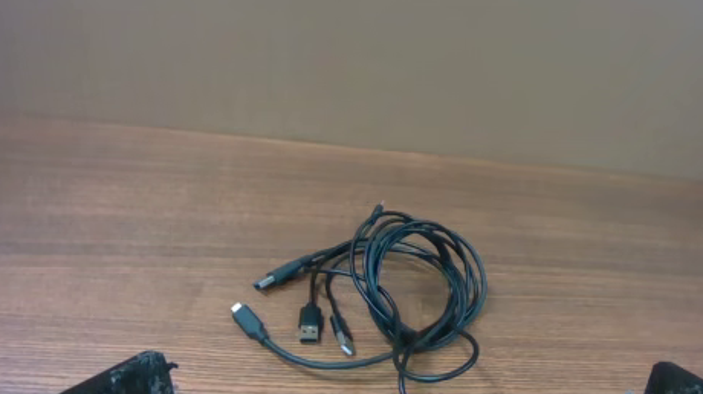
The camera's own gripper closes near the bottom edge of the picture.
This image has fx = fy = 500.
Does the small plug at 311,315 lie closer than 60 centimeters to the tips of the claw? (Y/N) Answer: Y
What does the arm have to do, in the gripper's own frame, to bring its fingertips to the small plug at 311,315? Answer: 7.2 centimeters to the left / 14.6 centimeters down / 20.5 centimeters forward
